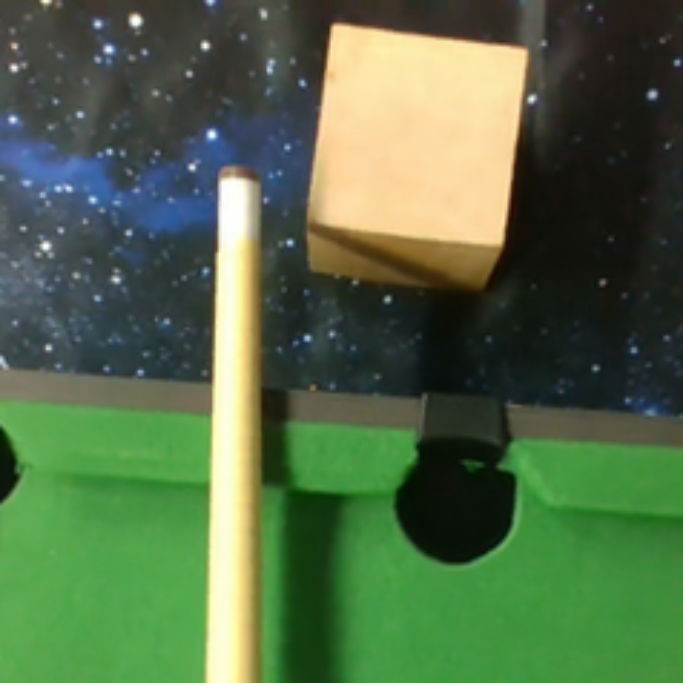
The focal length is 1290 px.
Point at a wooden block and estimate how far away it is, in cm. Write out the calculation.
Pixel: (423, 90)
Edges: (318, 147), (511, 173)
Size in the image = √((511 - 318)² + (173 - 147)²) = 195 px
Real size ≈ 5.6 cm
Distance = focal length · real size / size in the image = 1290 · 5.6 / 195 = 37.0 cm
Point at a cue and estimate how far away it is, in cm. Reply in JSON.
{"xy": [231, 661], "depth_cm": 34.3}
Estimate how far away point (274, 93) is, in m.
0.436
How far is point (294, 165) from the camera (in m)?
0.435
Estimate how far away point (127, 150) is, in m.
0.434
